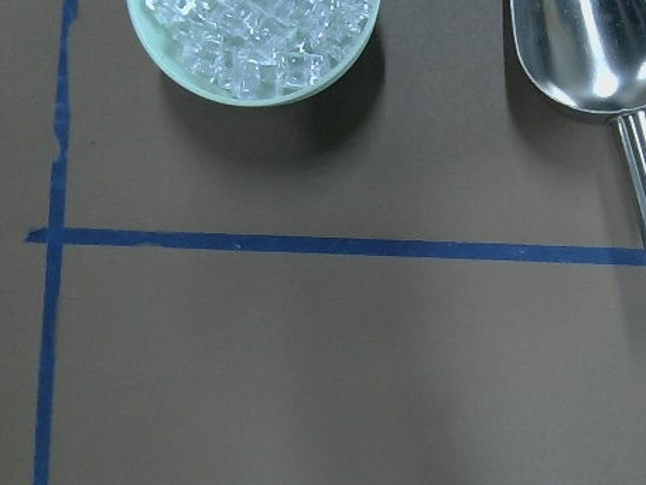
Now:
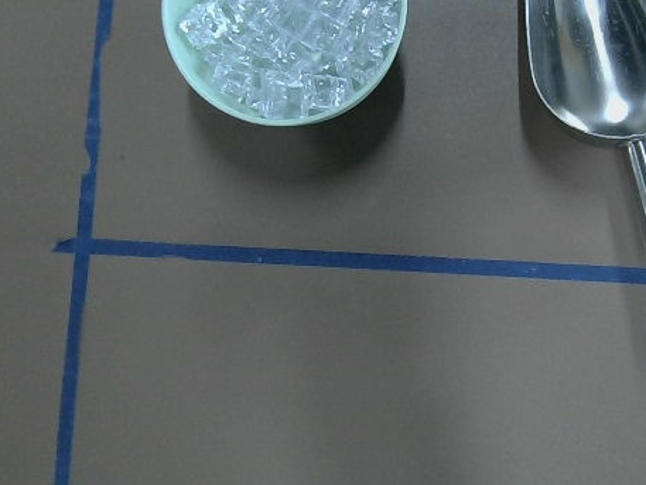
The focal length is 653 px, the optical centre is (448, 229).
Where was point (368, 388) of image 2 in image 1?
[353, 377]
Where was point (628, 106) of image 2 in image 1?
[618, 80]
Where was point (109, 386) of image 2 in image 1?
[86, 380]
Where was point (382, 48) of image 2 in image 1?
[359, 23]
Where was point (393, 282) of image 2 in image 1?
[377, 267]
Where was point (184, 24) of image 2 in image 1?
[150, 1]
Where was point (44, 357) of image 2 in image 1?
[19, 350]
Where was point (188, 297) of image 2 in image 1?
[165, 287]
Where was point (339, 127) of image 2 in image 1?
[317, 107]
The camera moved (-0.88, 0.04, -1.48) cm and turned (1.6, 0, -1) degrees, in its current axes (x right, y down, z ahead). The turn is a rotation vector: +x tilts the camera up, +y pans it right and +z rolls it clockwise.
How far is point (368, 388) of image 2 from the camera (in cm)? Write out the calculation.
Same point in image 1: (353, 377)
Lens distortion: small
Corrected for the turn = (353, 377) rotated by (-1.6, 0, 1) degrees = (350, 395)
Parallax in x = 350 - 368 = -18 px
Pixels from centre = 350 - 448 = -98 px
Depth = (focal length * move right - pixels from centre * move ahead) / parallax = (653 * (-0.88) - (-98) * (-1.48)) / (-18) = (-574.64 - 145.04) / (-18) = -719.68 / (-18) = 40.0 cm
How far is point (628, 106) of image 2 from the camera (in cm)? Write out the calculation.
Same point in image 1: (618, 80)
Lens distortion: small
Corrected for the turn = (618, 80) rotated by (-1.6, 0, 1) degrees = (619, 102)
Parallax in x = 619 - 628 = -9 px, too small to triangulate
Depth ~ 37.6 cm
